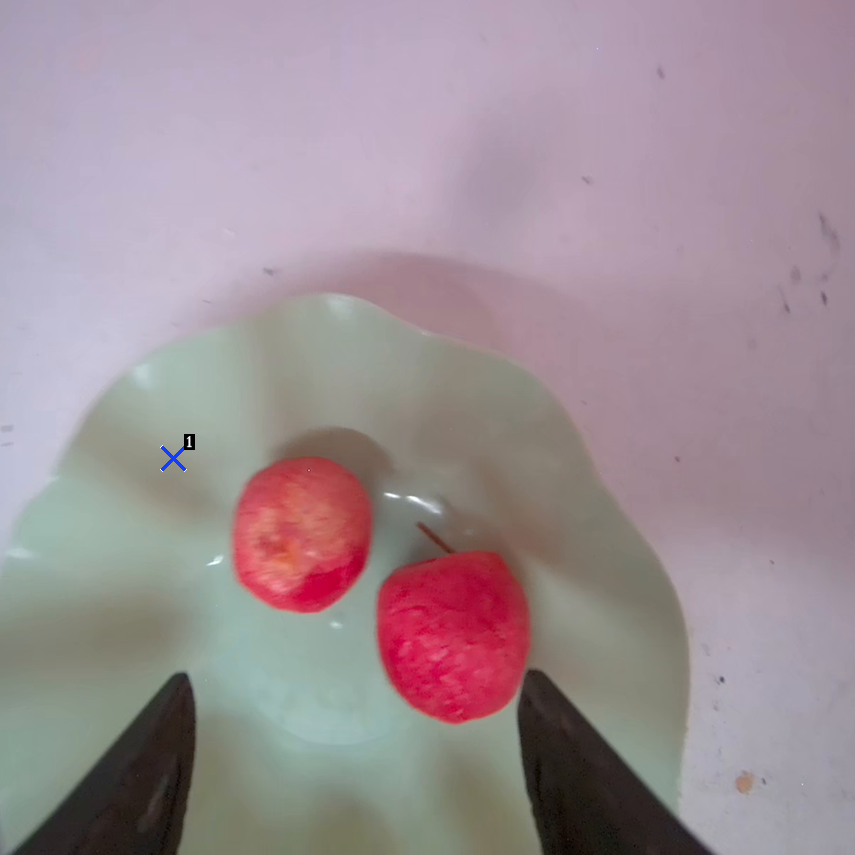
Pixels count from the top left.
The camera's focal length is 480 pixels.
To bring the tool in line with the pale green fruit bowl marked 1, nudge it left.
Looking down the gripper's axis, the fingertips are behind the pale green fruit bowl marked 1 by 10.5 centimeters.
